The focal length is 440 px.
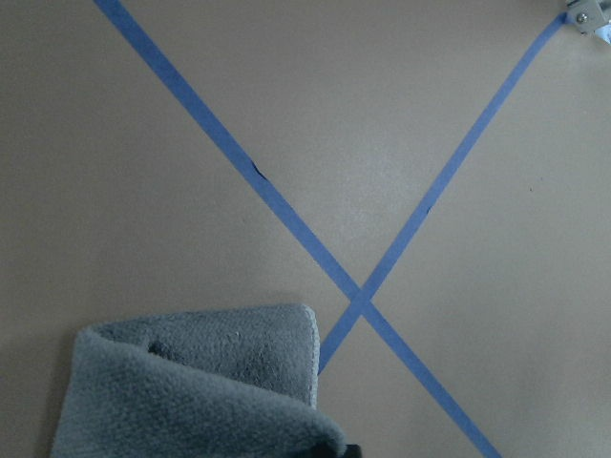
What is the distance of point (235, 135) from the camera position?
231mm

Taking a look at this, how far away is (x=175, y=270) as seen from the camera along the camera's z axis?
0.683 ft

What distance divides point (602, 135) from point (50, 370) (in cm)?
50.1

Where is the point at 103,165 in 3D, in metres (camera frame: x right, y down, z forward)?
(-0.090, -0.029, 0.197)

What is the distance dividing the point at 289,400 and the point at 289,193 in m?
0.114

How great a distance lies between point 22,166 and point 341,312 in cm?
17.1

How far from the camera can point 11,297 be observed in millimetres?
174

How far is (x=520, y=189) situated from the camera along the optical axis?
1.173 feet

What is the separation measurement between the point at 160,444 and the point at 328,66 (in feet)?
0.716

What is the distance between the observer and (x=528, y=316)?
346 millimetres

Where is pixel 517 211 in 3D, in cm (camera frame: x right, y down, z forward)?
(16.9, -1.6, 35.3)

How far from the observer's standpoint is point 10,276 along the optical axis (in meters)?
0.175

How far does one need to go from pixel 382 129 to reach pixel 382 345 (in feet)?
0.448

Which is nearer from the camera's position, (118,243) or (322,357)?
(118,243)

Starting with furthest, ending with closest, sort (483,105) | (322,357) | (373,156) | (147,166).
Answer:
(483,105) > (373,156) > (322,357) > (147,166)

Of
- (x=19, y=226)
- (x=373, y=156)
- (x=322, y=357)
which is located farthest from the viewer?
(x=373, y=156)

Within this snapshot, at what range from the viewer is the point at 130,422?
0.166 meters

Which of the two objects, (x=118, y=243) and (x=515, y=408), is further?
(x=515, y=408)

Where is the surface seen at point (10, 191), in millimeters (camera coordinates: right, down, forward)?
(-118, -16, 178)

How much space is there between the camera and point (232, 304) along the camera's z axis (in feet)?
0.725

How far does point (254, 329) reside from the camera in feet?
0.698

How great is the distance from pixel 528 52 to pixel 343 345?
309 millimetres

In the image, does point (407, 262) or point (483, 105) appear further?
point (483, 105)
